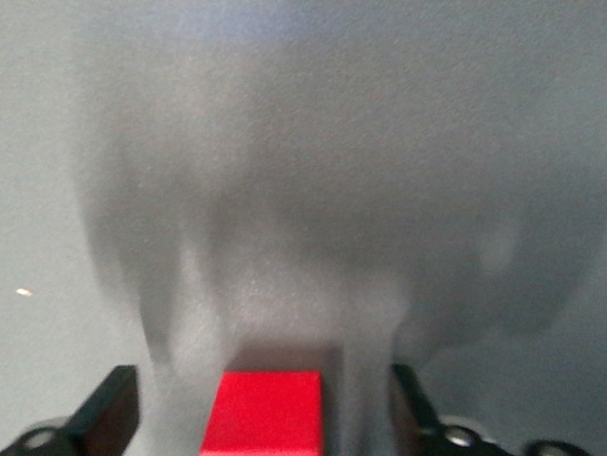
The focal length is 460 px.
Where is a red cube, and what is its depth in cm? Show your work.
Position in the image: (261, 451)
Edges: (204, 437), (322, 437)
Apparent span = 322 - 204 = 118 px
Real span: about 3.3 cm
Depth = focal length * real span / apparent span = 460 * 3.3 / 118 = 12.9 cm
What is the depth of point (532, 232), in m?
0.134
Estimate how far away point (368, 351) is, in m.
0.151
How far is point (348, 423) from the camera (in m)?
0.160
